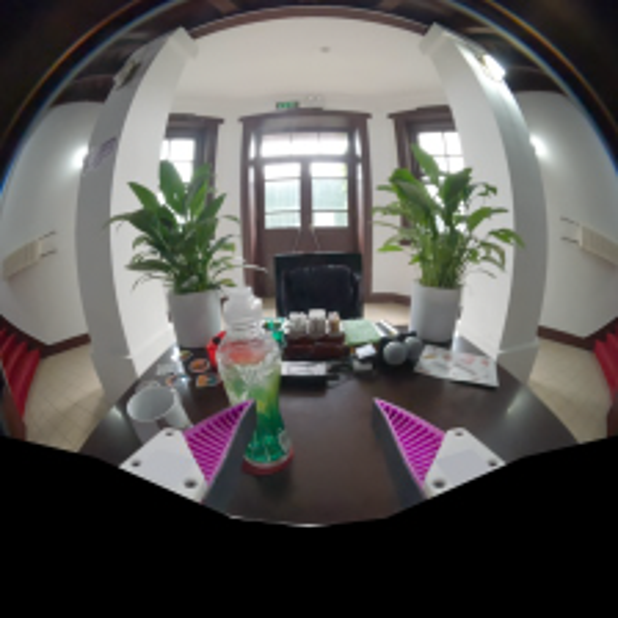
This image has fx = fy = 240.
[request] Which has more distance from the camera: the white pot near [197, 318] or point [346, 255]?
[reply] point [346, 255]
[request] Which has more distance from the camera: the brown door near [304, 183] or the pale cup near [158, 404]?
[reply] the brown door
[request] Which has more distance from the camera: the black chair near [321, 282] or the dark shiny table near [332, 409]?
[reply] the black chair
[request] Which has more distance from the camera: point [153, 299] or point [343, 302]?
[reply] point [153, 299]
